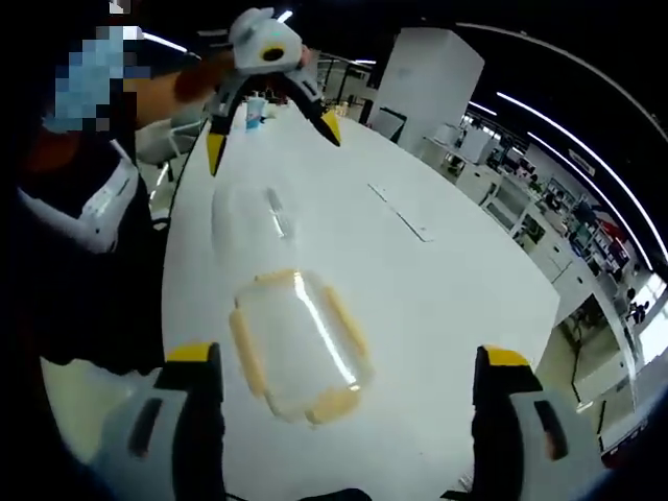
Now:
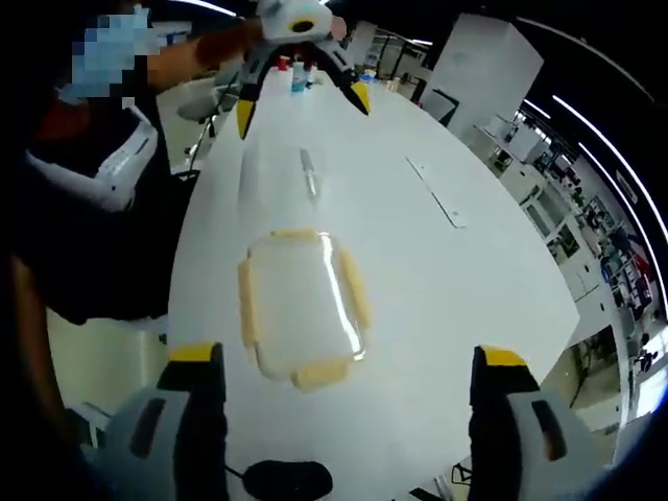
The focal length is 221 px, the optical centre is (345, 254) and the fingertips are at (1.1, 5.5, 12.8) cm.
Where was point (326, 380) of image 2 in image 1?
[339, 411]
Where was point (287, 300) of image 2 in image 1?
[284, 343]
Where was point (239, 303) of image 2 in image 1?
[237, 351]
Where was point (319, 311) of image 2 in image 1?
[317, 348]
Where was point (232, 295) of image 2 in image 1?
[229, 345]
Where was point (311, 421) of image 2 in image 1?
[334, 451]
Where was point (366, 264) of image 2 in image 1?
[351, 296]
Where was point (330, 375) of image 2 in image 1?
[341, 406]
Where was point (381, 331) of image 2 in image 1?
[379, 356]
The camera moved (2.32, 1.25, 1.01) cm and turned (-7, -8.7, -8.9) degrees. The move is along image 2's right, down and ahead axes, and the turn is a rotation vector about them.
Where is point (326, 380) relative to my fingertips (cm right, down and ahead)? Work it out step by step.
In image 1: (339, 411)
Lens distortion: too large to triangulate
Estimated depth ≈ 23.5 cm
Right of the camera ≈ -2.4 cm
Down from the camera ≈ 15.3 cm
Offset = (right, down, depth) − fingertips = (-2.4, 15.3, 23.5) − (1.1, 5.5, 12.8) = (-3.5, 9.8, 10.7) cm
Between the fingers? no
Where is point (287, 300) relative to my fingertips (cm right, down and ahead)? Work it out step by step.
In image 1: (284, 343)
Lens distortion: too large to triangulate
Estimated depth ≈ 28.3 cm
Right of the camera ≈ -7.8 cm
Down from the camera ≈ 6.2 cm
Offset = (right, down, depth) − fingertips = (-7.8, 6.2, 28.3) − (1.1, 5.5, 12.8) = (-8.9, 0.7, 15.5) cm
Between the fingers? no
